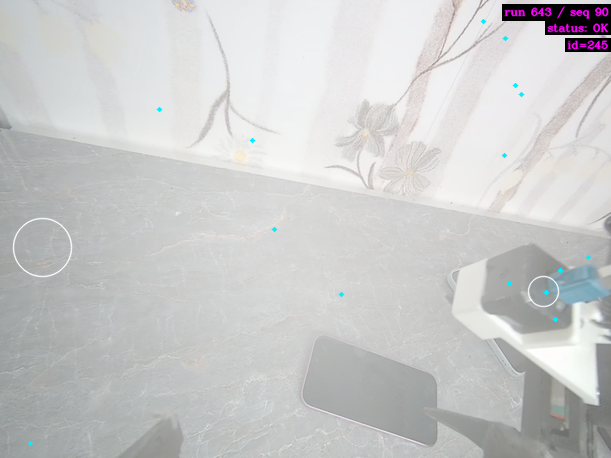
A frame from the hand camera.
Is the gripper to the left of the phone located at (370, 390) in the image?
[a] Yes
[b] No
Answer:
a
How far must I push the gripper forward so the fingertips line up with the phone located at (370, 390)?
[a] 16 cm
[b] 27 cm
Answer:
a
